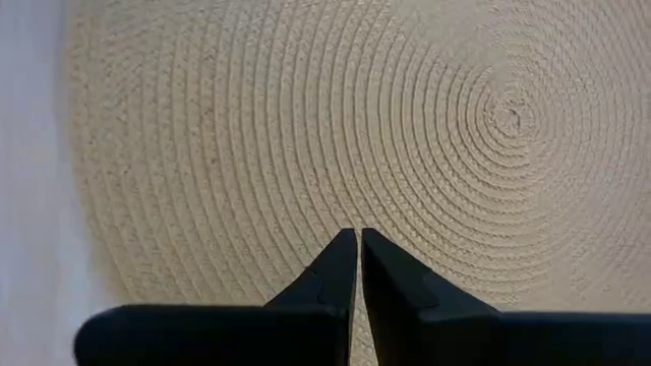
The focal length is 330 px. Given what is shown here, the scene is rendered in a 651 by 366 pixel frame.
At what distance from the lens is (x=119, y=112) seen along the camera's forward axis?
0.121 metres

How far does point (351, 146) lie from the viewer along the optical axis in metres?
0.146

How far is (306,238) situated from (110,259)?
2.93 inches

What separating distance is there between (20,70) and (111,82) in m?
0.029

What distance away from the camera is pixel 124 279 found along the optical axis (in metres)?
0.123

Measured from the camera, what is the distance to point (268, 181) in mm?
136

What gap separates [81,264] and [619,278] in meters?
0.256

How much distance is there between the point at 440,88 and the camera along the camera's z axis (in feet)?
0.504

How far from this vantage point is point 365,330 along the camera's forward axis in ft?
0.468

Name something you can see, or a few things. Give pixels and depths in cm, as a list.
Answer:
- placemat [306, 133]: 14.1 cm

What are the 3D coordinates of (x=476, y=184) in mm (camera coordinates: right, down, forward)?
(72, -1, 159)

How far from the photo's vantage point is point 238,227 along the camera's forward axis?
5.31 inches

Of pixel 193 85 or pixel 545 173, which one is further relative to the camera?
pixel 545 173

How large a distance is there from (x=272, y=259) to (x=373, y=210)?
49mm

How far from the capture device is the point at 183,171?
0.129m

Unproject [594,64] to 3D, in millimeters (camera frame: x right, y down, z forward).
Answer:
(140, -65, 172)

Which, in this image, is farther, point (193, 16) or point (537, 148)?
point (537, 148)
